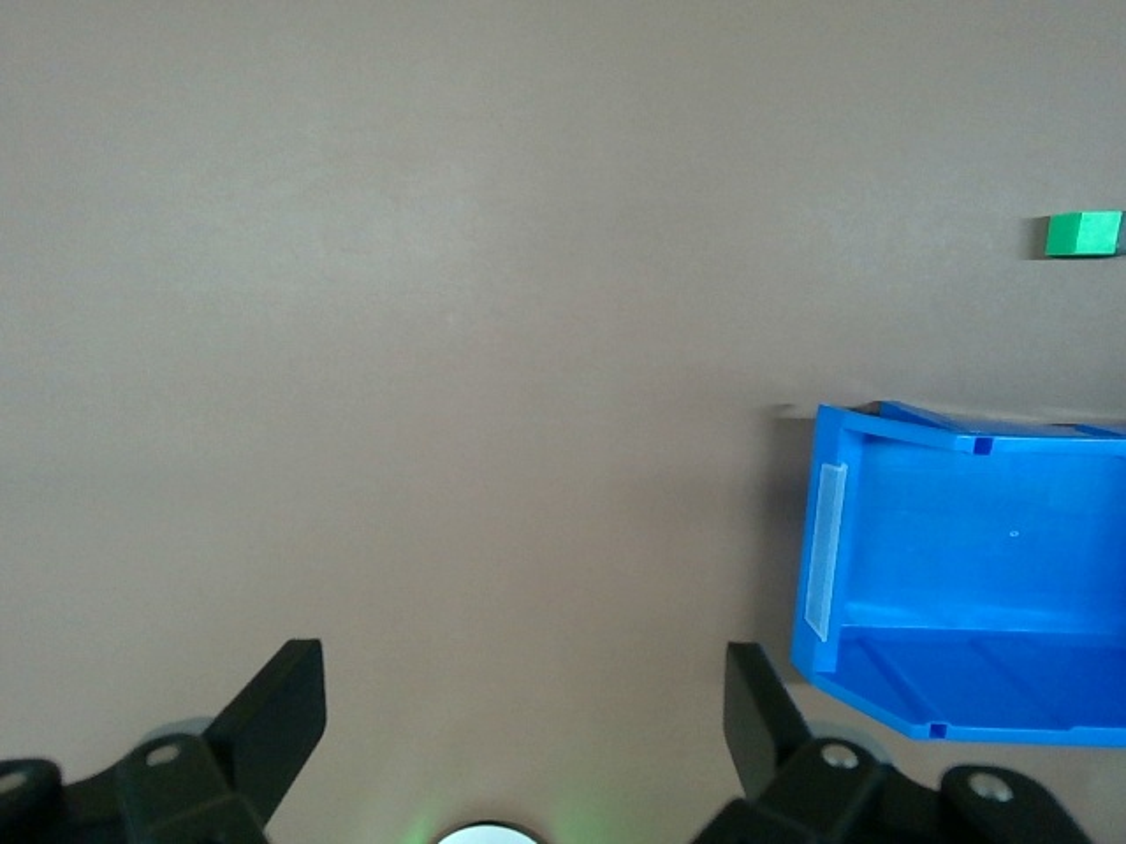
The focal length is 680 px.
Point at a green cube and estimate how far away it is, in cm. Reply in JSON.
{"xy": [1081, 232], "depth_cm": 55.1}
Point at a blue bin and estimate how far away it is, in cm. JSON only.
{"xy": [959, 614], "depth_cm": 64.6}
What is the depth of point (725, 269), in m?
0.596
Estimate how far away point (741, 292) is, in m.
0.600
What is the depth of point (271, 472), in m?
0.642
